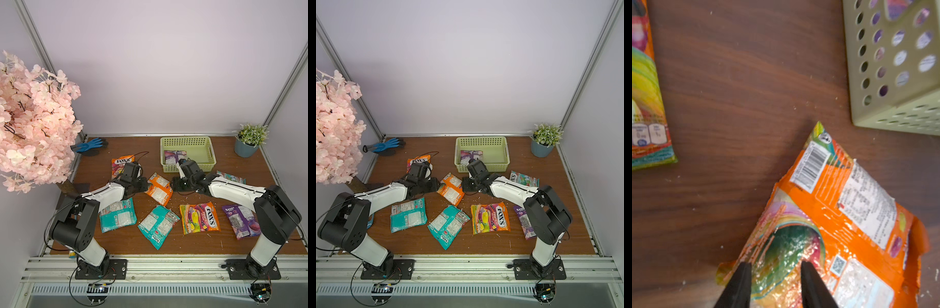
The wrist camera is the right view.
The pale green basket at pixel column 900, row 114: left or right of the hand? right
Would the pale green basket at pixel column 900, row 114 remain out ahead of the end effector after it moves 3 cm forward? Answer yes or no. yes
To line the tool tip up with the pale green basket at pixel column 900, row 114, do you move up or down in the image? up
